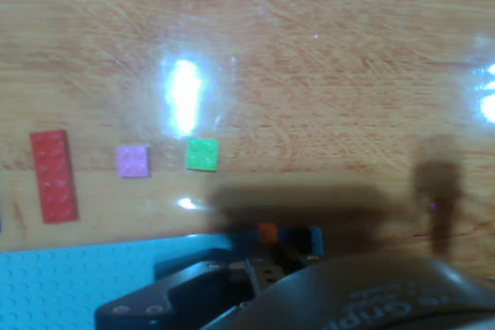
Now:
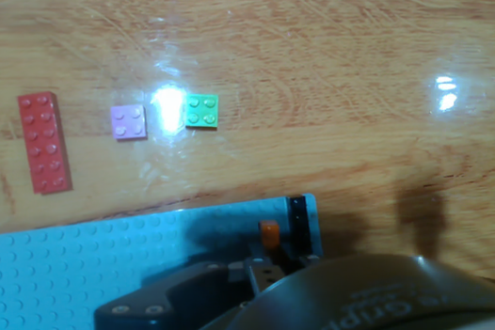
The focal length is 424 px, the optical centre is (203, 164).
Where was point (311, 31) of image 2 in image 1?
[313, 80]
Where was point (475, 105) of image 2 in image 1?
[472, 160]
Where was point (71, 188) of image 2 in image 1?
[77, 219]
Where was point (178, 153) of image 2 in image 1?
[178, 192]
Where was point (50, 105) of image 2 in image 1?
[60, 143]
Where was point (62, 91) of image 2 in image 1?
[73, 127]
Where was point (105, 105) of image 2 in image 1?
[112, 143]
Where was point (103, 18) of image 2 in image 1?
[113, 59]
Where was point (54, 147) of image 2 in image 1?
[62, 182]
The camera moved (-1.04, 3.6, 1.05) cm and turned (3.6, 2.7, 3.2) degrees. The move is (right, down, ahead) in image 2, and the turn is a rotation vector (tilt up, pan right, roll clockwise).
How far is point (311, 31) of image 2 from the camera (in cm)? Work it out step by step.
Same point in image 1: (313, 80)
Lens distortion: small
With the camera's turn undone = (313, 80) rotated by (-3.6, -2.7, -3.2) degrees = (287, 103)
Shift in y = 103 − 31 = 72 px
Pixels from centre = 103 − 164 = -61 px
Depth = (focal length × move down − pixels from centre × move ahead) / shift = (424 × 3.6 − (-61) × 1.05) / 72 = (1526.4 − (-64.05)) / 72 = 1590.45 / 72 = 22.1 cm
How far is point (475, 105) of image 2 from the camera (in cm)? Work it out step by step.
Same point in image 1: (472, 160)
Lens distortion: small
With the camera's turn undone = (472, 160) rotated by (-3.6, -2.7, -3.2) degrees = (445, 172)
Shift in y = 172 − 105 = 67 px
Pixels from centre = 172 − 164 = 8 px
Depth = (focal length × move down − pixels from centre × move ahead) / shift = (424 × 3.6 − 8 × 1.05) / 67 = (1526.4 − 8.4) / 67 = 1518 / 67 = 22.7 cm
